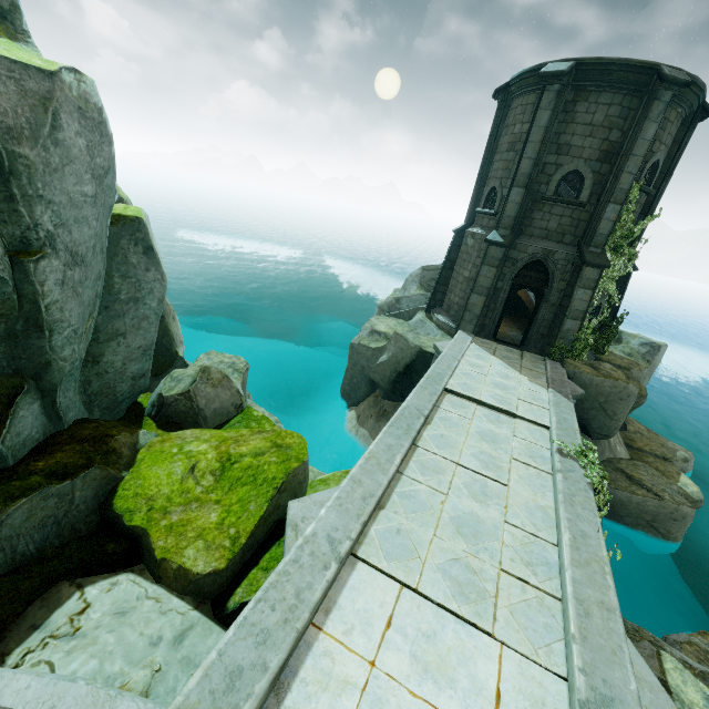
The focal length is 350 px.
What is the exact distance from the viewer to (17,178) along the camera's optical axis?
163 inches

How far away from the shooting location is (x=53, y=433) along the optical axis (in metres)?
5.62

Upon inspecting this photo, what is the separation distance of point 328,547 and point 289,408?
17577 mm

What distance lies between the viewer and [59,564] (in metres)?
4.78

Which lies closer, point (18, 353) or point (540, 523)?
point (18, 353)

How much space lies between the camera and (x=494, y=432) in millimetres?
8641

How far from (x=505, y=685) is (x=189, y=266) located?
239ft

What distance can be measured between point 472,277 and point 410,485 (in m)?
11.5

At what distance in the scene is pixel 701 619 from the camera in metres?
14.0

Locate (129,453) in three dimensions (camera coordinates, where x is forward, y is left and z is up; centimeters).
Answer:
(606, 386, -170)

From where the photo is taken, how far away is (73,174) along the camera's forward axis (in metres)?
4.82

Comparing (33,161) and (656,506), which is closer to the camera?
(33,161)

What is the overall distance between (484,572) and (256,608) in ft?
10.5

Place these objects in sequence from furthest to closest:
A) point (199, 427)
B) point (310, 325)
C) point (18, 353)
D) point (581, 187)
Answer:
point (310, 325)
point (581, 187)
point (199, 427)
point (18, 353)

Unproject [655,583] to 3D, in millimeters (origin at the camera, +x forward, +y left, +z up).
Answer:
(14195, -12044, -9160)

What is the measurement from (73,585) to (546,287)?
1574 centimetres

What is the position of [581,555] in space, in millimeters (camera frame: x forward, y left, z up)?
(5473, -3497, -3104)

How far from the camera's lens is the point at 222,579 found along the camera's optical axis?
5.10m

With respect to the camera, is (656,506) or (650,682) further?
(656,506)

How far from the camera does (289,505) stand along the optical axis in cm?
534

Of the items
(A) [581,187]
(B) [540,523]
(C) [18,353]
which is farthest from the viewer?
(A) [581,187]

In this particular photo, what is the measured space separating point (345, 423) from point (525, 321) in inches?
456

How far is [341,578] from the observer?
4.70m
